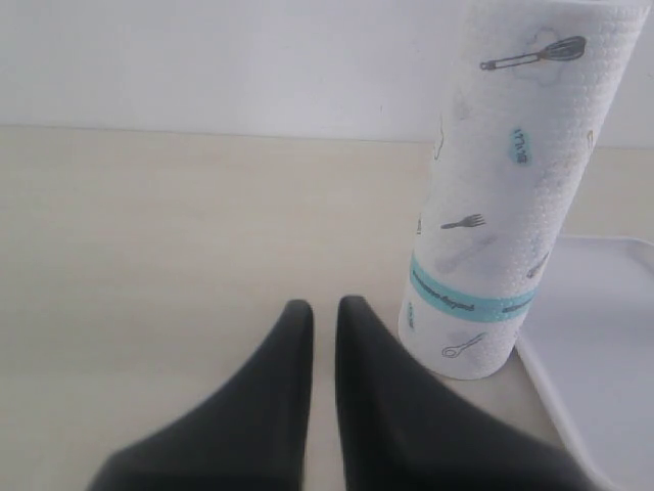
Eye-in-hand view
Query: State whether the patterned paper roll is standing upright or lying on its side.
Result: standing upright
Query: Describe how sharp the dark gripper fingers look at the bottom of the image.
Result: blurry and out of focus
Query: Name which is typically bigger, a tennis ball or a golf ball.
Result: a tennis ball
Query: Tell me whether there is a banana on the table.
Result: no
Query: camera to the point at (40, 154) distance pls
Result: 58.3 centimeters
